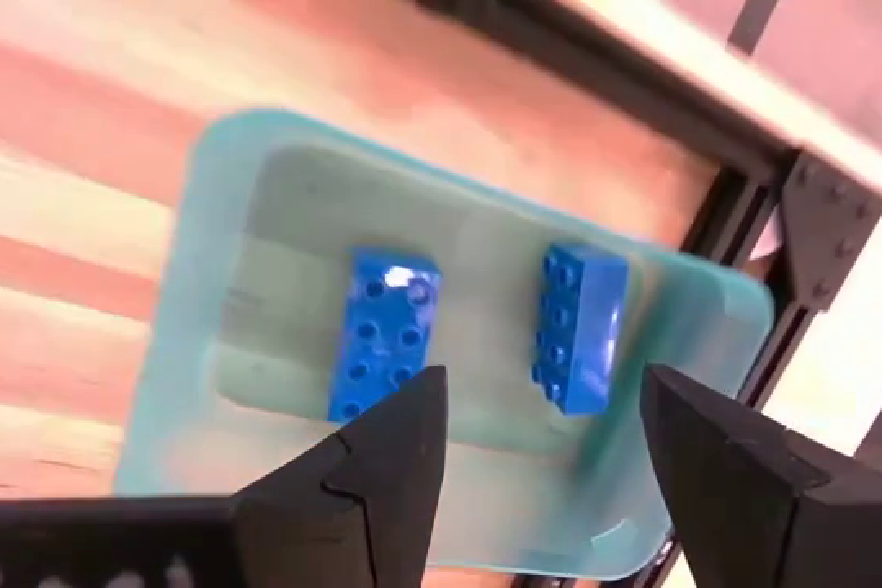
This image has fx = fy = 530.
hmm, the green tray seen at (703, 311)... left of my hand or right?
right
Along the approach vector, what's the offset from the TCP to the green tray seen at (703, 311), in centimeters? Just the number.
10.7
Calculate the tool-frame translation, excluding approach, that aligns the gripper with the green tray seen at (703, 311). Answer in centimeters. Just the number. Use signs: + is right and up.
[7.3, -2.7]
